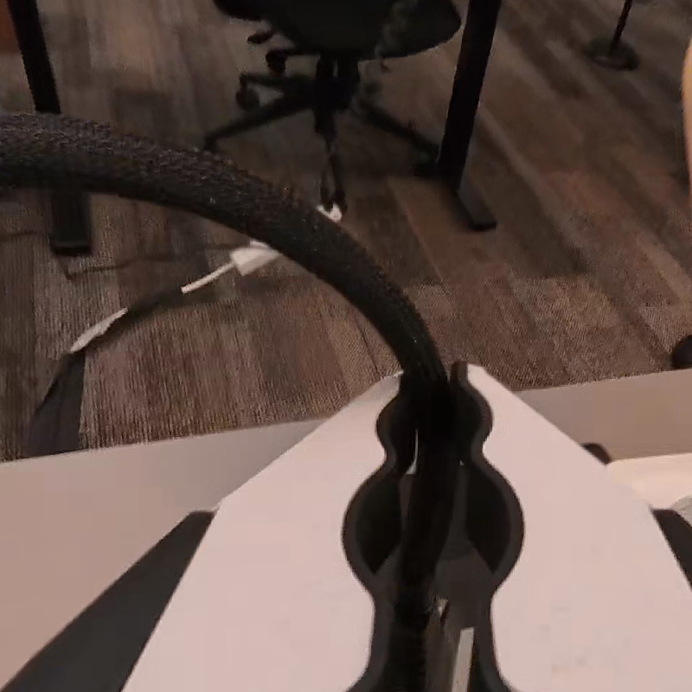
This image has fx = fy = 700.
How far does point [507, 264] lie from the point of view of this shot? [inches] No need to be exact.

75 in

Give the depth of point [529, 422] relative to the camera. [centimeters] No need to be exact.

11 cm

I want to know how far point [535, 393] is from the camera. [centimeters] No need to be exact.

56 cm

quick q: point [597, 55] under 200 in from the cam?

yes

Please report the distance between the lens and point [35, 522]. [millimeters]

447 mm

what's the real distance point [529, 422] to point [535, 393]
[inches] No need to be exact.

18 in

